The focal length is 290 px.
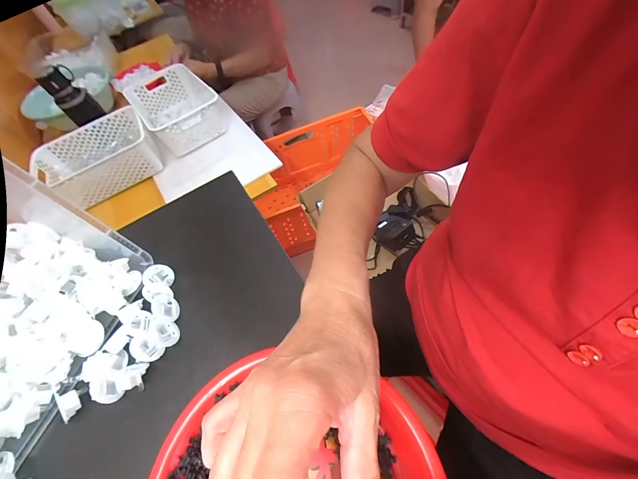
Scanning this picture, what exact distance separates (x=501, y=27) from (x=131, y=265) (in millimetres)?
436

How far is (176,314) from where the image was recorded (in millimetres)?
335

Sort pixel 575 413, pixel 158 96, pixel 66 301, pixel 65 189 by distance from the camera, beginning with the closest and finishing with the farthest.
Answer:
pixel 575 413, pixel 66 301, pixel 65 189, pixel 158 96

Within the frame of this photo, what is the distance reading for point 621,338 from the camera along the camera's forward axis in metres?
0.187

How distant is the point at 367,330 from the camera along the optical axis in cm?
18.2

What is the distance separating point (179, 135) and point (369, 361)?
0.846m

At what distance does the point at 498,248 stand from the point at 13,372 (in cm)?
48.0

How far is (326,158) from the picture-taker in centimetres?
143.1

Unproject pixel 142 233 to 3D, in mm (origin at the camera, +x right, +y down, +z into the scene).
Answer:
(-246, -8, 406)

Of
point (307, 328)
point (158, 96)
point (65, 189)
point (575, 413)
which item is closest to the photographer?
point (307, 328)

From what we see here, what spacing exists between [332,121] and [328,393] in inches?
48.83

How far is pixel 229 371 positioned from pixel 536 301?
274 millimetres

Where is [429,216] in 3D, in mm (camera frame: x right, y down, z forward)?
(299, -61, 783)

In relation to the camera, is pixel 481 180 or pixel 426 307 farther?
pixel 426 307

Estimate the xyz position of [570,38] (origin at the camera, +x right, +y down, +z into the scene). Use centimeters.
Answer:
(13.6, -10.8, 15.7)

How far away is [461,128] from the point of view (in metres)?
0.234

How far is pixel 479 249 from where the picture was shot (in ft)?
0.881

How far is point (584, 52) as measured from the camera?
15.6cm

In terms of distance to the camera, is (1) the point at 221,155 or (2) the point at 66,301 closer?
(2) the point at 66,301

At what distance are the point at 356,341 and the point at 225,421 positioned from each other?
0.291ft

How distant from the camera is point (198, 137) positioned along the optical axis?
34.27 inches

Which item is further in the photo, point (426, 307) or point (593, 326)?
point (426, 307)

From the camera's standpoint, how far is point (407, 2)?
7.045 feet
